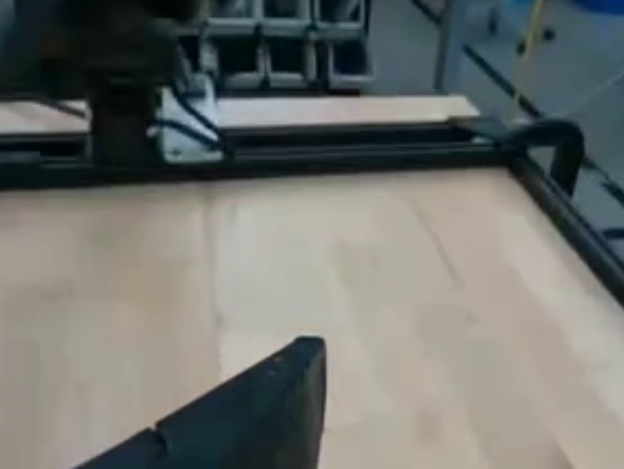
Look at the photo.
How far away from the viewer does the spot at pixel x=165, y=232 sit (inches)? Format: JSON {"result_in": 23.5}
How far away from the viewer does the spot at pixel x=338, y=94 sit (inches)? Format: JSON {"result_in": 91.5}
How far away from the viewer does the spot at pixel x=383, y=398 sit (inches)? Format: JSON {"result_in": 17.6}
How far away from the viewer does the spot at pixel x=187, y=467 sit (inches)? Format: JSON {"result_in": 2.7}
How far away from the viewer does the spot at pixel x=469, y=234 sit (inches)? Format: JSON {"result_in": 24.0}
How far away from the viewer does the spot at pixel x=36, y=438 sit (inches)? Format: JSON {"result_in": 16.6}
